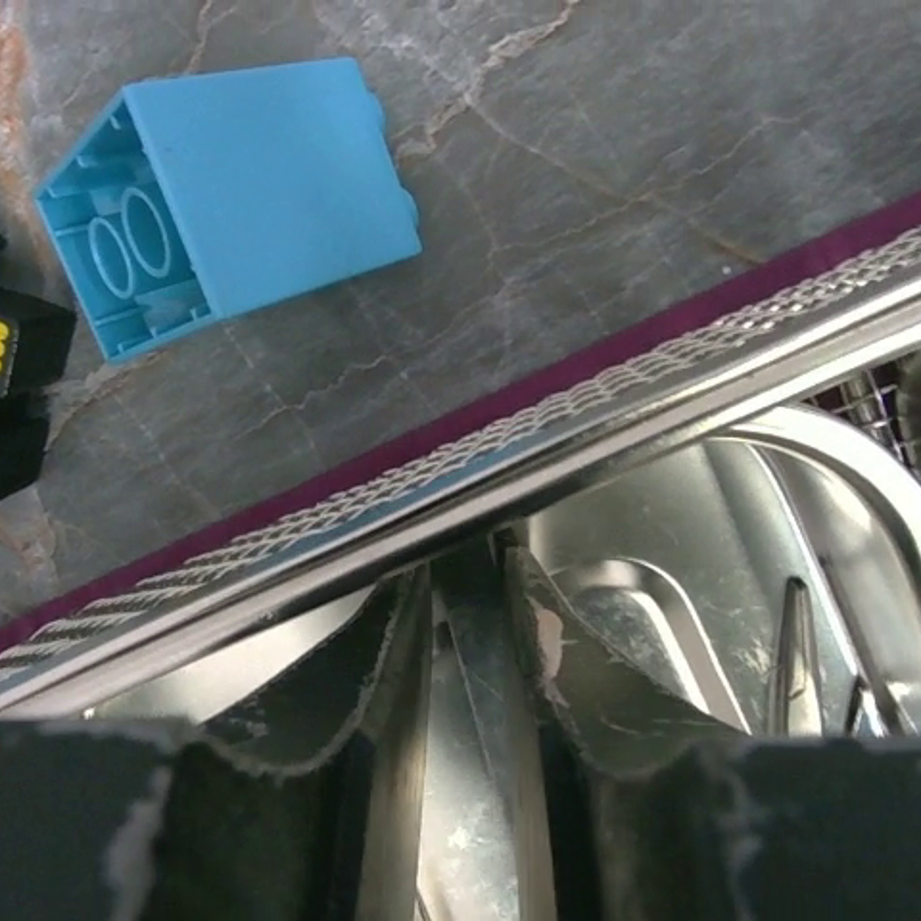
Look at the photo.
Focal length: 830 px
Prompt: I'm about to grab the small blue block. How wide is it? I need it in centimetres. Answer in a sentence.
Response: In reality, the small blue block is 3.1 cm wide.

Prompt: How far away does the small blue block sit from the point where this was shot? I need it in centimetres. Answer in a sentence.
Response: Along the camera's viewing axis, the small blue block is 11.2 cm out.

